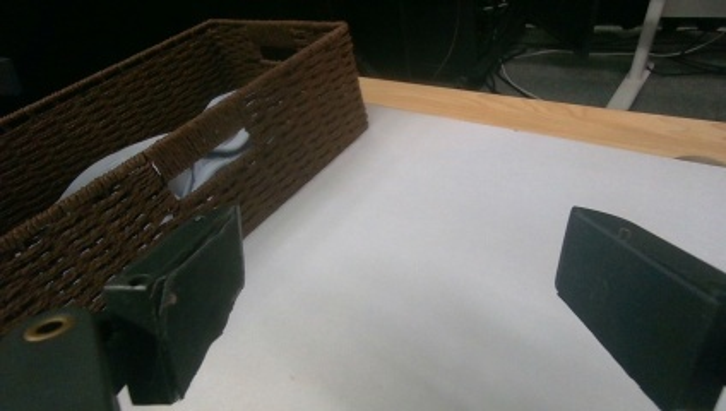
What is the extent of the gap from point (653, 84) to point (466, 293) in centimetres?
163.8

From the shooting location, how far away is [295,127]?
356mm

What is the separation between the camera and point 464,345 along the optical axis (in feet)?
0.769

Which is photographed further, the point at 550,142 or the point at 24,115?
the point at 24,115

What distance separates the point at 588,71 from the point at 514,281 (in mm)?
1705

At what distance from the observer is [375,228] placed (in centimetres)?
32.4

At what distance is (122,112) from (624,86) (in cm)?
161.1

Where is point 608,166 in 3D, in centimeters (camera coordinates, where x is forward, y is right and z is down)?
(31.6, 21.2, -3.4)

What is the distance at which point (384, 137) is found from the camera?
0.421m

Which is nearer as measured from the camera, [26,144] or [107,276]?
[107,276]

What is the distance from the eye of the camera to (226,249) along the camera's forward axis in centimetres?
8.2

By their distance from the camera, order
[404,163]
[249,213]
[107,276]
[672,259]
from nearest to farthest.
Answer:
[672,259] → [107,276] → [249,213] → [404,163]

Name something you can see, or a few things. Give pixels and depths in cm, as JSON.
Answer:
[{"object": "basket", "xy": [281, 103], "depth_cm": 33.4}]

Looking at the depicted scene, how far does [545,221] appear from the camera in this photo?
0.950 feet

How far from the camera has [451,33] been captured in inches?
56.43

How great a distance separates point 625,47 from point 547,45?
33.2 cm

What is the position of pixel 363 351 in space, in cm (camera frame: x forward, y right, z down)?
(24.6, 0.1, 9.6)

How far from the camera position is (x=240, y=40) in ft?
1.615
